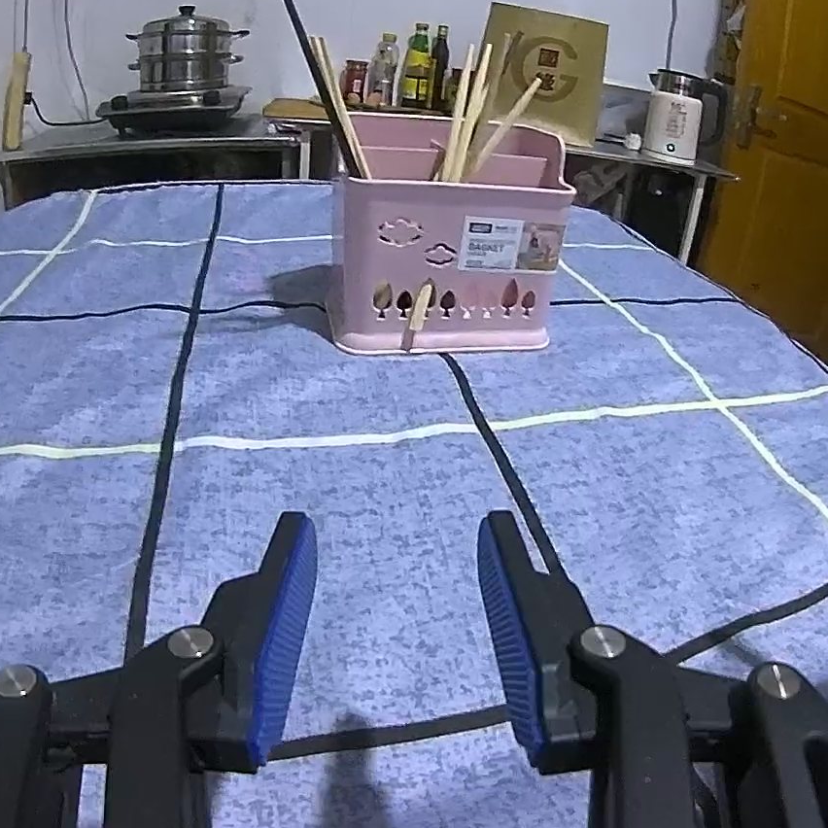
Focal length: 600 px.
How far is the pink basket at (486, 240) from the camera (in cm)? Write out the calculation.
Physical size ≈ 14.4 cm
Edge pixels: (333, 232), (561, 243)
Size in the image = sqrt((561 - 333)^2 + (243 - 232)^2) = 228 px
Distance from the camera = focal length * physical size / size in the image = 600 * 14.4 / 228 = 37.9 cm
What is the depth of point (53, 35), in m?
1.219
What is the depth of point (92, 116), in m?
1.504
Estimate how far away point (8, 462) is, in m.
0.247
